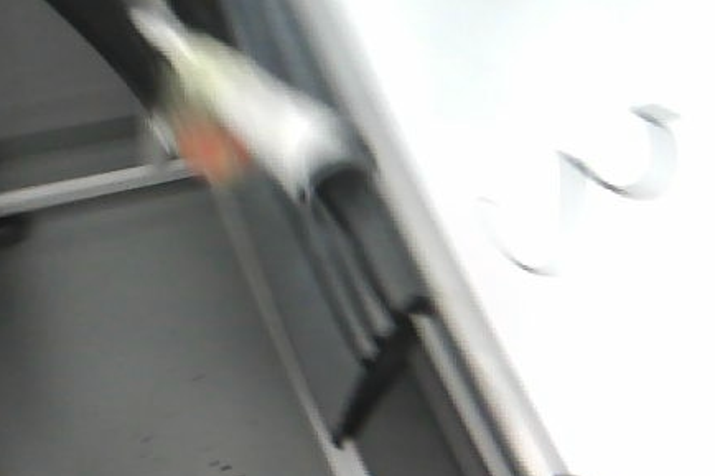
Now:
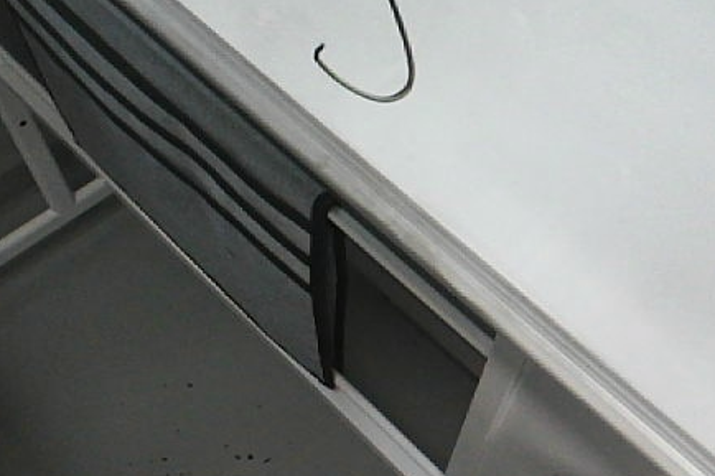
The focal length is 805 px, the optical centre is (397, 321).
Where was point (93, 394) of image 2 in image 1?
[107, 350]
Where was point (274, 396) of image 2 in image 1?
[270, 418]
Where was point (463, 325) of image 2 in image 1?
[498, 467]
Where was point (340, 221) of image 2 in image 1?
[425, 328]
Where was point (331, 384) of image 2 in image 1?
[339, 444]
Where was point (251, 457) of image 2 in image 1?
[227, 468]
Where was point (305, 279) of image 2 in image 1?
[363, 353]
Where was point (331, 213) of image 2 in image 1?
[420, 316]
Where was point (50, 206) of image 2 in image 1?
[143, 165]
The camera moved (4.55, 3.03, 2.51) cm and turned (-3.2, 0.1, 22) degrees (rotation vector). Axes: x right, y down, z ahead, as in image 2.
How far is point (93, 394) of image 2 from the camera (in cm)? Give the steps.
Same point in image 1: (107, 350)
Lens distortion: small
Without the rotation = (107, 350) rotated by (3.2, -0.1, -22) degrees = (130, 413)
Disparity in x = 130 - 93 = 37 px
Pixels from centre = 130 - 397 = -267 px
Depth = (focal length * move right - pixels from centre * move ahead) / disparity = (805 * 4.55 - (-267) * 2.51) / 37 = (3662.75 - (-670.17)) / 37 = 4332.92 / 37 = 117.1 cm
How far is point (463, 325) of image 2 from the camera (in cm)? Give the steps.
Same point in image 1: (498, 467)
Lens distortion: small
Without the rotation = (498, 467) rotated by (3.2, -0.1, -22) degrees = (534, 374)
Disparity in x = 534 - 463 = 71 px
Pixels from centre = 534 - 397 = 137 px
Depth = (focal length * move right - pixels from centre * move ahead) / disparity = (805 * 4.55 - 137 * 2.51) / 71 = (3662.75 - 343.87) / 71 = 3318.88 / 71 = 46.7 cm
